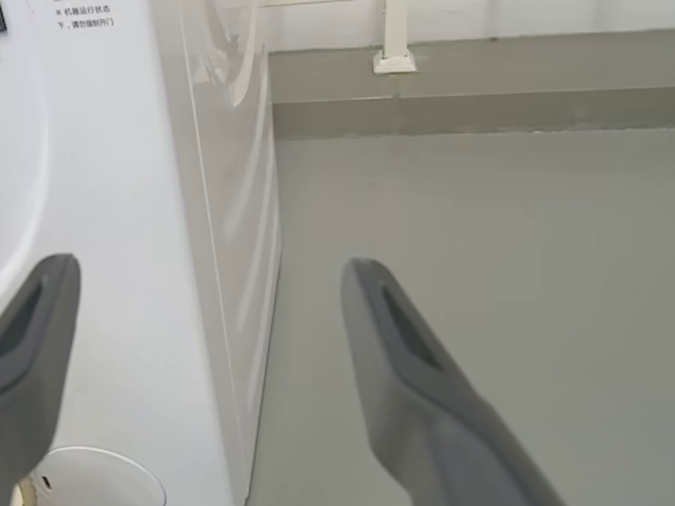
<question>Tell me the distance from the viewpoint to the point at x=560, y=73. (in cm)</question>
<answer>About 107.4 centimetres.</answer>
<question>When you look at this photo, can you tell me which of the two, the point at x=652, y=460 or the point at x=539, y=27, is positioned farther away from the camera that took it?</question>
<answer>Farther: the point at x=539, y=27</answer>
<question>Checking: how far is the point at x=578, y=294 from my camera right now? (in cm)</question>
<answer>It's 80.1 centimetres away.</answer>
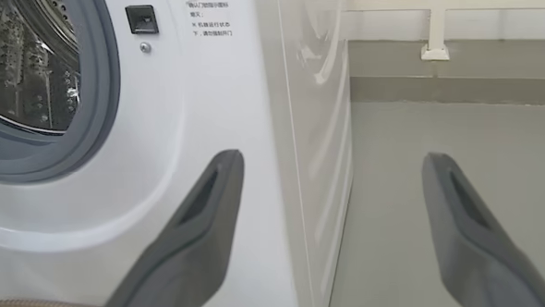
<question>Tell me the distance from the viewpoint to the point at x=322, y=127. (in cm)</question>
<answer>About 52.9 centimetres.</answer>
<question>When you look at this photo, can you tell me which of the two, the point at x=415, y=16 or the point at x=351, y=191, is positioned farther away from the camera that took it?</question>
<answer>Farther: the point at x=415, y=16</answer>
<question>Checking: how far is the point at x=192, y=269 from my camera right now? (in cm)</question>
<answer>It's 7.5 centimetres away.</answer>
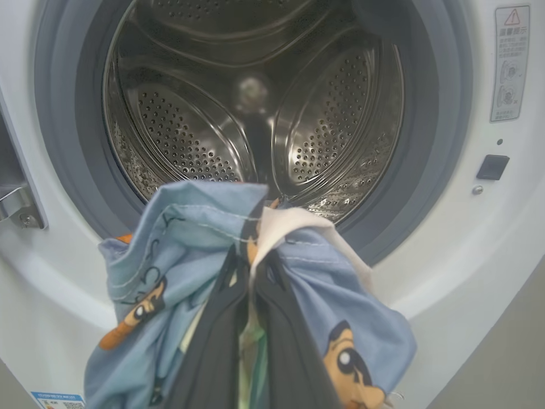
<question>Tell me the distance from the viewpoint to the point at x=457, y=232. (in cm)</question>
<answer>About 27.2 centimetres.</answer>
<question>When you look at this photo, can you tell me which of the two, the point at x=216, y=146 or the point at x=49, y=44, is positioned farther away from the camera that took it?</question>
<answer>Farther: the point at x=216, y=146</answer>
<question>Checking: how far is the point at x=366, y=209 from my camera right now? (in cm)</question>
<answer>It's 31.1 centimetres away.</answer>
